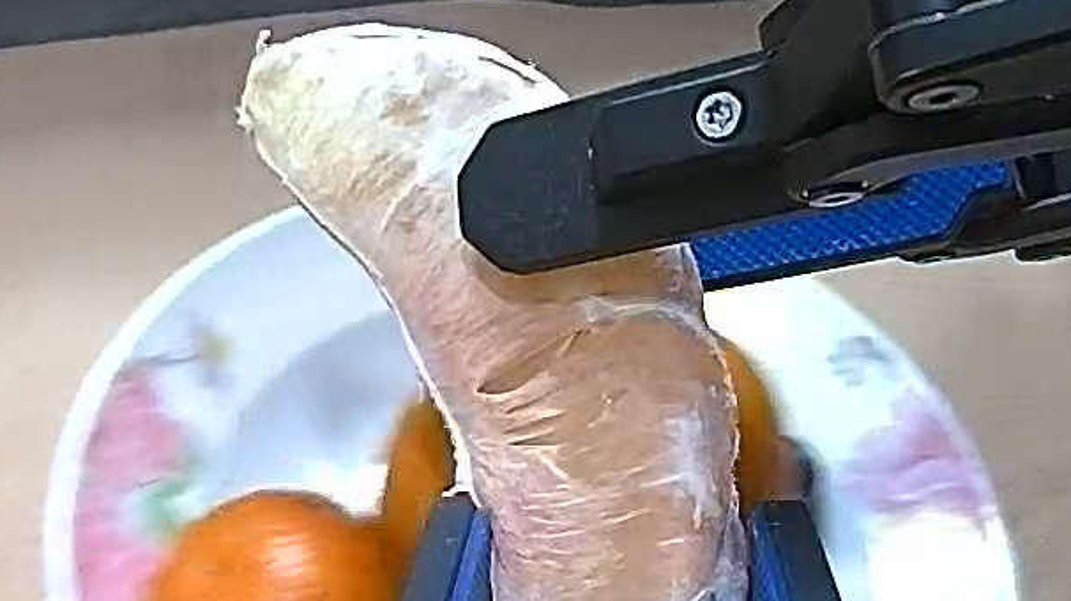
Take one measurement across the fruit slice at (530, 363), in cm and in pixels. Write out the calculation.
Physical size ≈ 3.6 cm
Opposite edges: (438, 406), (698, 287)
Apparent size = √((698 - 438)² + (406 - 287)²) = 286 px
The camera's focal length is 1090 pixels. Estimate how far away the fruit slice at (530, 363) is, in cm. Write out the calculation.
Distance = focal length · physical size / apparent size = 1090 · 3.6 / 286 = 13.7 cm
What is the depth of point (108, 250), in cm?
24.5
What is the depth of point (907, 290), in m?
0.306
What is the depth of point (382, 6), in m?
0.354
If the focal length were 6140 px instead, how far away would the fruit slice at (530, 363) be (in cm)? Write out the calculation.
Distance = focal length · physical size / apparent size = 6140 · 3.6 / 286 = 77.3 cm
